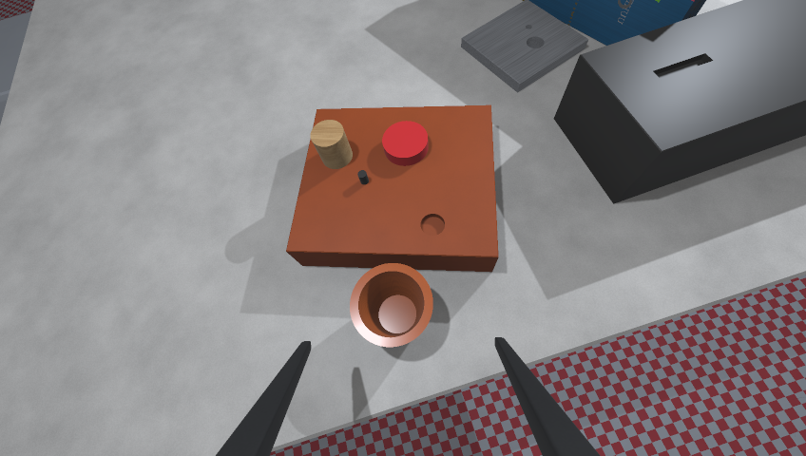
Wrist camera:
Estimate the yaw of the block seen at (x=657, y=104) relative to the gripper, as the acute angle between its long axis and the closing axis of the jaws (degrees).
18
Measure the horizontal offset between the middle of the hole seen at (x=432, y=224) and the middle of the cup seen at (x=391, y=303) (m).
0.056
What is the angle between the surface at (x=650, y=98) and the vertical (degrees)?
90
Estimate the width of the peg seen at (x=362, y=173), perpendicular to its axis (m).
0.006
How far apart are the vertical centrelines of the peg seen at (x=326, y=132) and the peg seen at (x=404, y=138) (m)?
0.049
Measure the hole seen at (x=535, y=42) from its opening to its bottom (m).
0.008
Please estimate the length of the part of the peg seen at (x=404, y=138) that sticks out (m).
0.009
